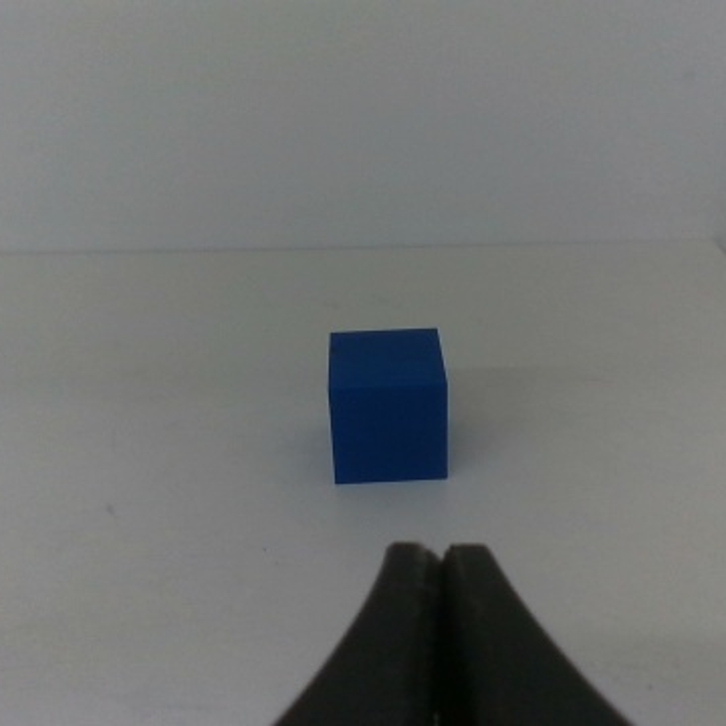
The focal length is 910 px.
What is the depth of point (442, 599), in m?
0.098
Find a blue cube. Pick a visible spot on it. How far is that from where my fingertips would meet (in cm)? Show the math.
Where the fingertips would meet: pixel (434, 613), depth ≈ 11.9 cm
Blue cube: pixel (388, 406), depth ≈ 38.3 cm
Ahead = object depth - fingertip depth = 38.3 - 11.9 = 26.4 cm
Right of the fingertips ≈ -0.3 cm
Down from the fingertips ≈ -1.6 cm
Total distance = sqrt(ahead^2 + right^2 + down^2) = sqrt(26.4^2 + (-0.3)^2 + (-1.6)^2) = 26.5 cm
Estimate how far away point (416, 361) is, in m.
0.395
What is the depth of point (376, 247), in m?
0.656
